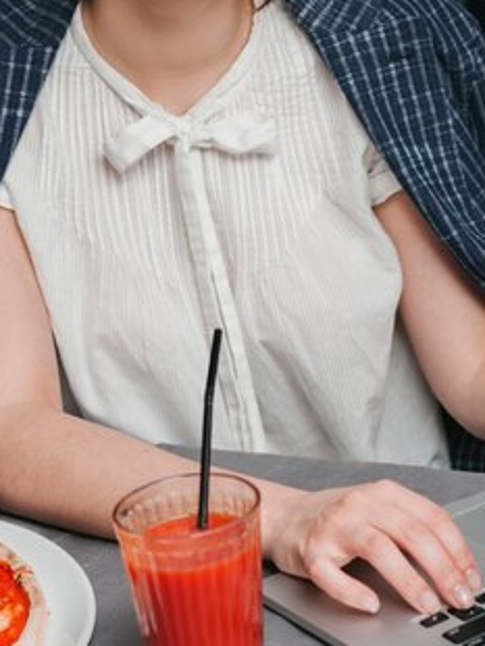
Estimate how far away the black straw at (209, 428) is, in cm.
86.9
